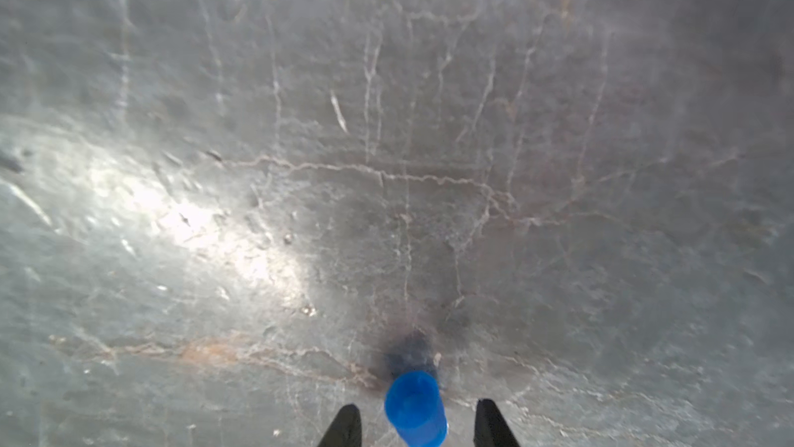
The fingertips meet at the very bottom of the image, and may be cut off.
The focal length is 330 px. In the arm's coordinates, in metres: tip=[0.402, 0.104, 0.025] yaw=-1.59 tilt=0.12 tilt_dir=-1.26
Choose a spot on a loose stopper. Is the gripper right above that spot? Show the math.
Loose stopper: pixel (416, 419)
Going straight down, the gripper lands at: (415, 430)
Error right in the image ≈ 0.000 m
Error up in the image ≈ 0.004 m
Image right, in the arm's axes = (cos(yaw), sin(yaw)) = (cos(-1.59), sin(-1.59)) = (-0.019, -1.000)
Image up, in the arm's axes = (-sin(yaw), cos(yaw)) = (1.000, -0.019)
Move = error right × image right + error up × image up = 0.000 × (-0.019, -1.000) + 0.004 × (1.000, -0.019) = (0.004, 0.000) m
Target = tip + move = (0.402, 0.104) + (0.004, 0.000) = (0.406, 0.104) m
Distance to move = √(0.004² + 0.000²) = 0.004 m
Lined up (within 0.02 m)? 0.004 < 0.02, so yes
